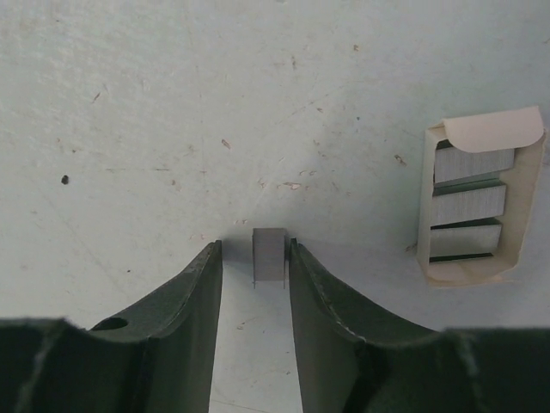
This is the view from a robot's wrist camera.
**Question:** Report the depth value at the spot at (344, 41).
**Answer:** Roughly 12 cm.

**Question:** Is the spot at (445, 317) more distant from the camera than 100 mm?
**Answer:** yes

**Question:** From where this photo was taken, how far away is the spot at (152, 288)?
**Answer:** It's 16 cm away.

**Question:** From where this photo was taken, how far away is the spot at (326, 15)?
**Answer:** Somewhere near 11 cm.

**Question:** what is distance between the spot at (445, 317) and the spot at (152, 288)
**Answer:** Around 13 cm.

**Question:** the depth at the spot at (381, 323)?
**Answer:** Maybe 7 cm.

